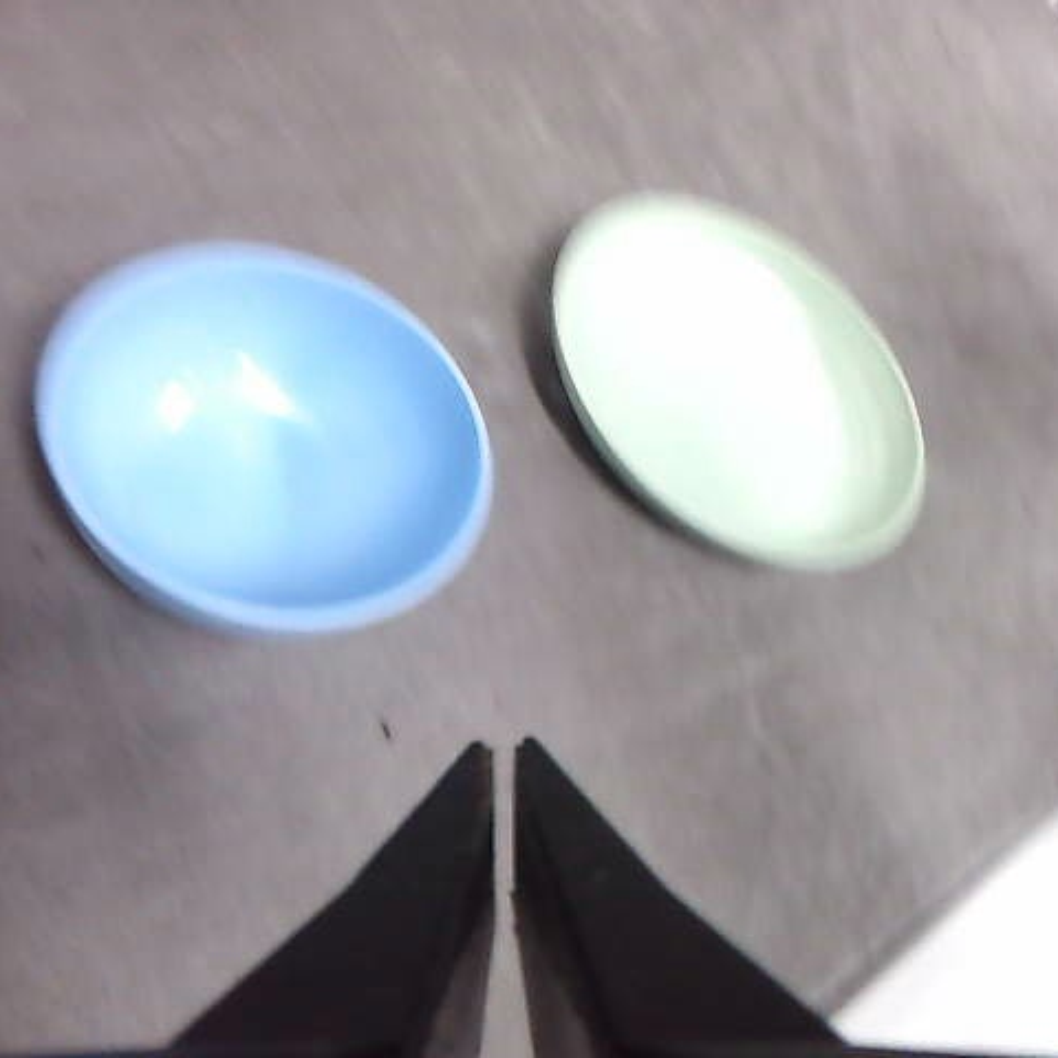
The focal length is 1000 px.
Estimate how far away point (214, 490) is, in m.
0.34
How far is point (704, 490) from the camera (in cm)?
44.4
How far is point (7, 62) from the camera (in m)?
0.40
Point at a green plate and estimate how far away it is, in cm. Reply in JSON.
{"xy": [732, 380], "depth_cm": 49.1}
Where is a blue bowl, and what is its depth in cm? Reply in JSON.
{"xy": [265, 441], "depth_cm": 36.2}
